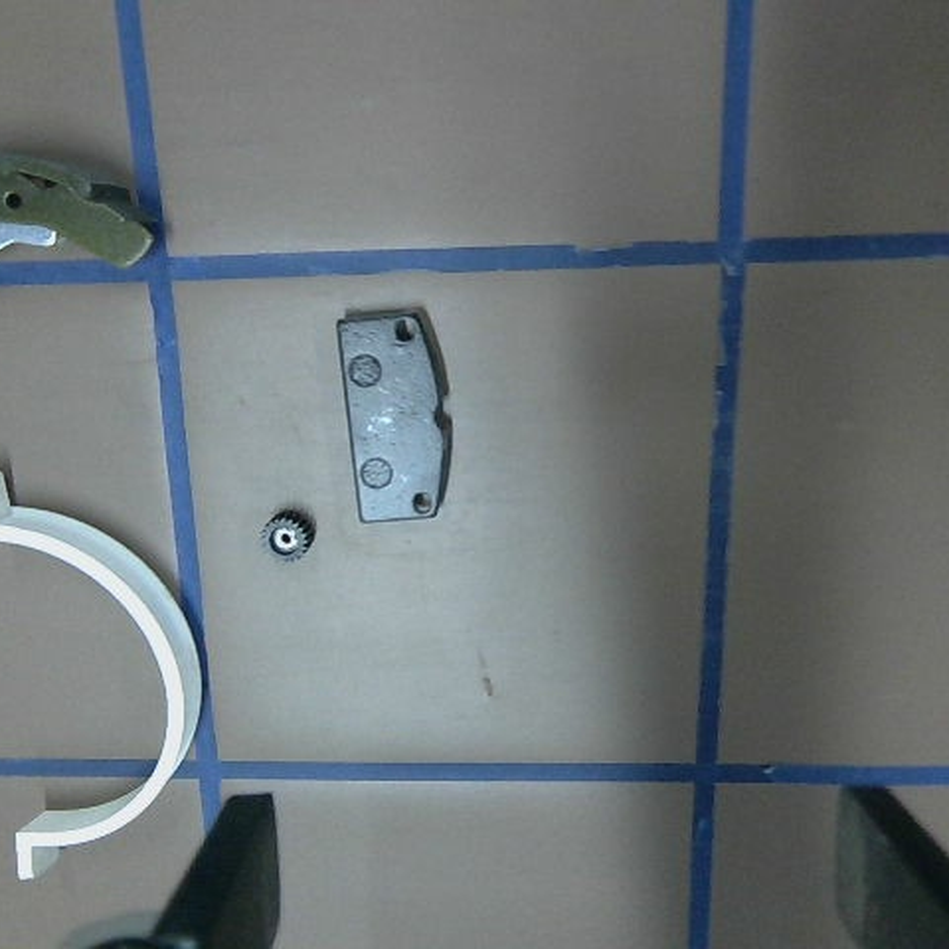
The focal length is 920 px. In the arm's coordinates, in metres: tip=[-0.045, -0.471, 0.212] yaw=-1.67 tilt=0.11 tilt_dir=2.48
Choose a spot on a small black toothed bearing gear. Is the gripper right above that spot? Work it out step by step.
Small black toothed bearing gear: pixel (287, 534)
Spot straight below the gripper: (543, 493)
Error right in the image: about -0.114 m
Error up in the image: about -0.017 m
Image right, in the arm's axes = (cos(yaw), sin(yaw)) = (cos(-1.67), sin(-1.67)) = (-0.099, -0.995)
Image up, in the arm's axes = (-sin(yaw), cos(yaw)) = (0.995, -0.099)
Move = error right * image right + error up * image up = -0.114 * (-0.099, -0.995) + (-0.017) * (0.995, -0.099) = (-0.006, 0.115) m
Target = tip + move = (-0.045, -0.471) + (-0.006, 0.115) = (-0.051, -0.356) m
Length of the move = sqrt((-0.006)^2 + 0.115^2) = 0.115 m
Lined up (within 0.02 m)? 0.115 >= 0.02, so no
